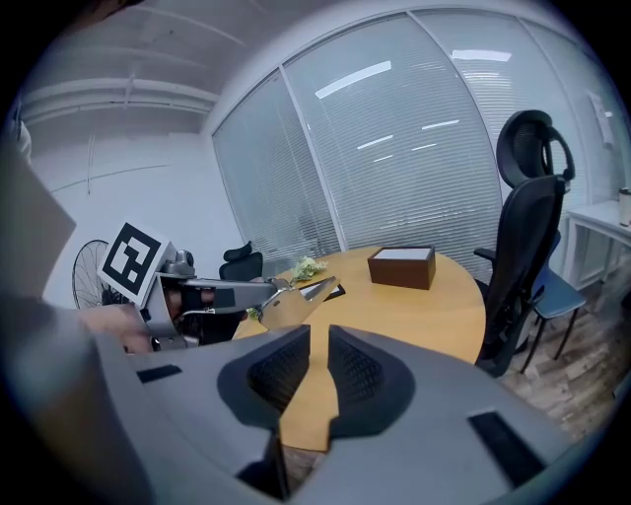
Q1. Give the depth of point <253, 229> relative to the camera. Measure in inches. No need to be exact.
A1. Roughly 56 in from the viewpoint.

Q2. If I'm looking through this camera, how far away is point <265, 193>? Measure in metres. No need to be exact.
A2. That's 1.22 m.

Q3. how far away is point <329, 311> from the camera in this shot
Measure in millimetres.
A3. About 441 mm.

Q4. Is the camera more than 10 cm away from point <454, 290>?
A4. Yes

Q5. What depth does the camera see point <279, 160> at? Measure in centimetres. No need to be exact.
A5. Roughly 105 cm.

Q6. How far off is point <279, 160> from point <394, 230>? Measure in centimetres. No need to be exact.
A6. Just about 101 cm.

